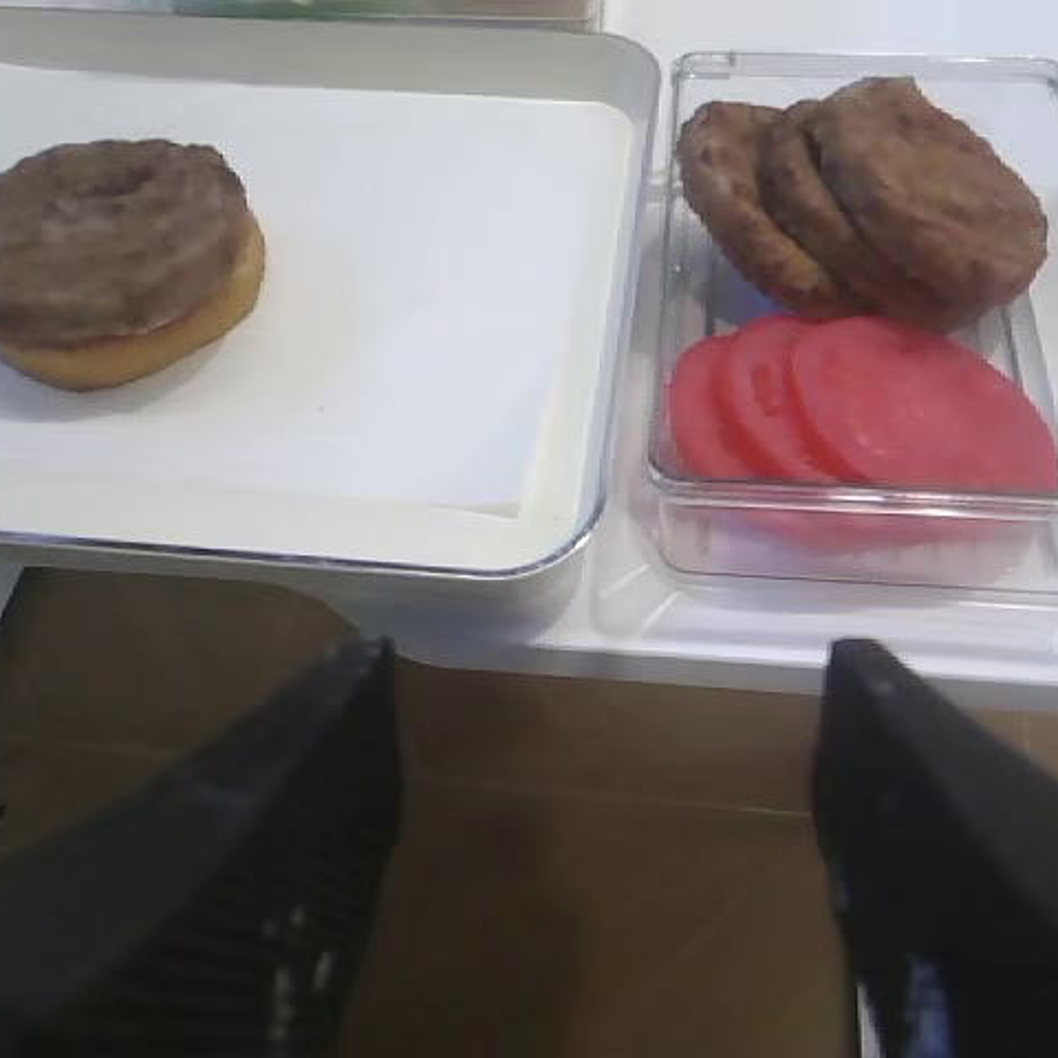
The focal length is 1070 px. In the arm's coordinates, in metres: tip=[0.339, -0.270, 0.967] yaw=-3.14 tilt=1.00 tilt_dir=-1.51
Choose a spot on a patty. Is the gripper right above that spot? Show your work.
Patty: at (721, 142)
Where the gripper would land: (658, 989)
Gap right in the image ≈ 0.027 m
Gap up in the image ≈ 0.233 m
Image right, in the arm's axes = (cos(yaw), sin(yaw)) = (cos(-3.14), sin(-3.14)) = (-1.000, -0.002)
Image up, in the arm's axes = (-sin(yaw), cos(yaw)) = (0.002, -1.000)
Move = gap right × image right + gap up × image up = 0.027 × (-1.000, -0.002) + 0.233 × (0.002, -1.000) = (-0.027, -0.233) m
New position = tip + move = (0.339, -0.270) + (-0.027, -0.233) = (0.312, -0.503) m
Distance to move = √((-0.027)² + (-0.233)²) = 0.235 m
Lined up (within 0.02 m)? 0.235 ≥ 0.02, so no
